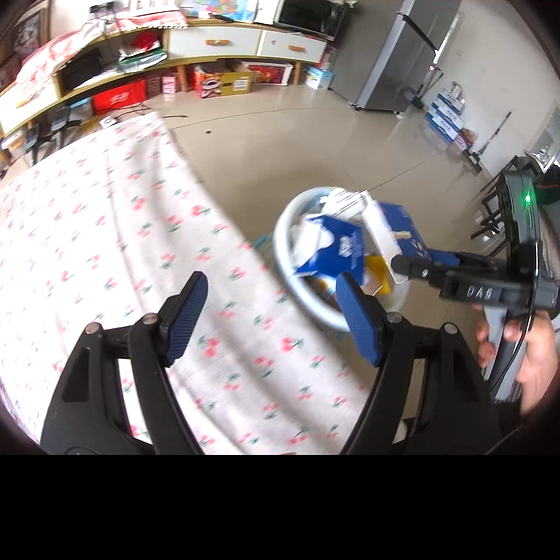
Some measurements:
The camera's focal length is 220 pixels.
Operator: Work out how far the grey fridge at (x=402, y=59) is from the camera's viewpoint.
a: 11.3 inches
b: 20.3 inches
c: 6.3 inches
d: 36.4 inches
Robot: d
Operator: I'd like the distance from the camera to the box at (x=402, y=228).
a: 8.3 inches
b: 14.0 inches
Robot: a
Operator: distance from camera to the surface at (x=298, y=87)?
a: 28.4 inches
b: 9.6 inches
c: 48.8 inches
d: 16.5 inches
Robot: c
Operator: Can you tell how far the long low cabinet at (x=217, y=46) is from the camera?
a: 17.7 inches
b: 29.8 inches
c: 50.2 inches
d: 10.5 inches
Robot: b
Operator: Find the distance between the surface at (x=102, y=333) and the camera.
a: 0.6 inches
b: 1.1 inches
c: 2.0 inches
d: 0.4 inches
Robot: c
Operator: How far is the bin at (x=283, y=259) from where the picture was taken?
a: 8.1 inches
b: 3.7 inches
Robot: a
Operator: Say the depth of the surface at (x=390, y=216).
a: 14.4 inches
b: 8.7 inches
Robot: b
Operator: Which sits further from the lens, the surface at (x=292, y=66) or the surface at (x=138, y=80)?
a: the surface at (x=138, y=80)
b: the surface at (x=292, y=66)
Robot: b
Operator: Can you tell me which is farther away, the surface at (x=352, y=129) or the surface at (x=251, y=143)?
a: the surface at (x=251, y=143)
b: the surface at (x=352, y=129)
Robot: b
